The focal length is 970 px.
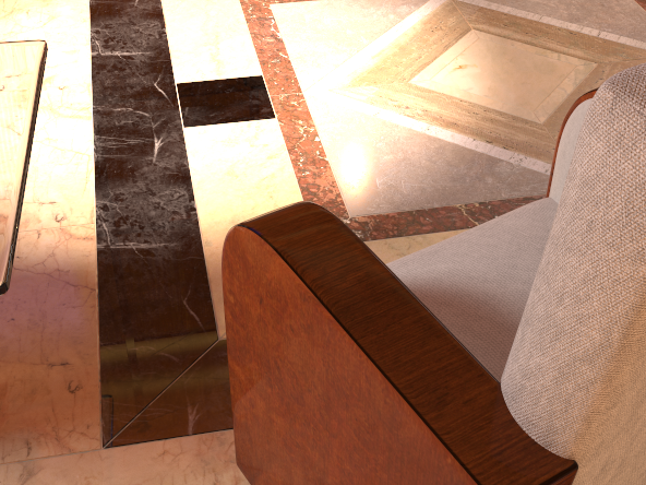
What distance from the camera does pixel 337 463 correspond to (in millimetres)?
1198

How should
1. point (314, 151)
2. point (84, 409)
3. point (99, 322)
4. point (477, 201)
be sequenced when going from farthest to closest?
point (314, 151)
point (477, 201)
point (99, 322)
point (84, 409)

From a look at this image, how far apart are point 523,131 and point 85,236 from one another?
3.71ft

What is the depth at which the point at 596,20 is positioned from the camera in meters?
3.01

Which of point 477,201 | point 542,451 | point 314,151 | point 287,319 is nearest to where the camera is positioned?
point 542,451

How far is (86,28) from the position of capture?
2.95m

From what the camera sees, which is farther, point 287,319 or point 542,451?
point 287,319

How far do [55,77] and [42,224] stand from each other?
2.28ft

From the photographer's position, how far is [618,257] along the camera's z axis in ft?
2.52

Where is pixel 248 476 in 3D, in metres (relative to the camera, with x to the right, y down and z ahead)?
(-0.12, 0.37, 1.55)

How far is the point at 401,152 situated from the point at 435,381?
4.77 ft

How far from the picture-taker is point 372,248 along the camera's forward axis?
211 cm

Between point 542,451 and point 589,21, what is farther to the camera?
point 589,21

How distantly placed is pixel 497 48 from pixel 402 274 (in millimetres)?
1573

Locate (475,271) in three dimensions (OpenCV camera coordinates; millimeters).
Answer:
(228, 43, 1450)

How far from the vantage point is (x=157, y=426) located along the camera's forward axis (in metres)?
1.71

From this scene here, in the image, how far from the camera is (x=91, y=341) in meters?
1.88

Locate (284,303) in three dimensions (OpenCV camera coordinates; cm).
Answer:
(-5, 7, 117)

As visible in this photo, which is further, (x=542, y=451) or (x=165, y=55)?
(x=165, y=55)

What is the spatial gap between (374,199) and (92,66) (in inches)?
40.0

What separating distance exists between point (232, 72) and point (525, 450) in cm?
196

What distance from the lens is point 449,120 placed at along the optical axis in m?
2.53

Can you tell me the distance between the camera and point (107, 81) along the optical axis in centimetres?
269
